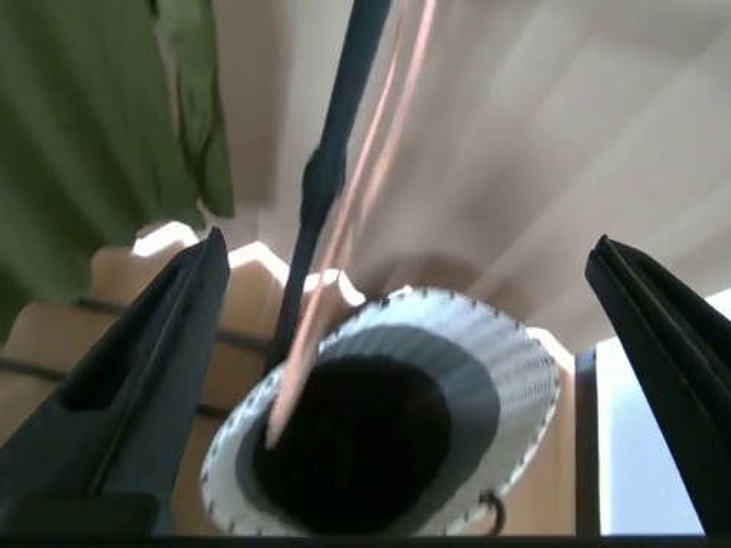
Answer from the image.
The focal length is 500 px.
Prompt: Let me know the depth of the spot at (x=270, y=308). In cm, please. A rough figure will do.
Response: 108 cm

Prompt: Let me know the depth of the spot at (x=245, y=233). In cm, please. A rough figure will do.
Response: 108 cm

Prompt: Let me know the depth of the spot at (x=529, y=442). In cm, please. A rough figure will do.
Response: 72 cm

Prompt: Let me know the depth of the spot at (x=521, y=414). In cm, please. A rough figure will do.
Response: 80 cm

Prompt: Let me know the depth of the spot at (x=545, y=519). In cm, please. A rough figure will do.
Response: 111 cm

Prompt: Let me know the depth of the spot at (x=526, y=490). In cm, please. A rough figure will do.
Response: 112 cm

